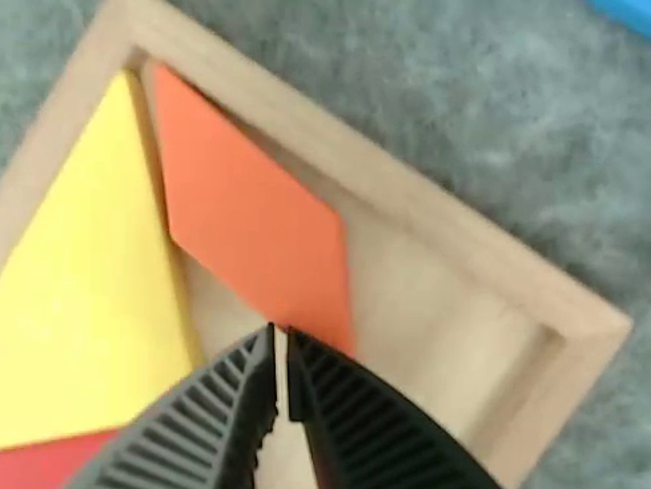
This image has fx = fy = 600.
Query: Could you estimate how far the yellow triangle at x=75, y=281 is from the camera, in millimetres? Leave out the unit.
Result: 117
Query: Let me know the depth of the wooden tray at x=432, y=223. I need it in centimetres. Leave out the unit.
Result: 11.1
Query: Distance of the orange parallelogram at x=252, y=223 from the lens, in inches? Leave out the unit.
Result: 4.5
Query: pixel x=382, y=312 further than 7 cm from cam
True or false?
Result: true
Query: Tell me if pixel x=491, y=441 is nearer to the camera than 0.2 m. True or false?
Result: true
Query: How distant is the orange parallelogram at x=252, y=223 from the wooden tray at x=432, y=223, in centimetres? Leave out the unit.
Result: 3.3
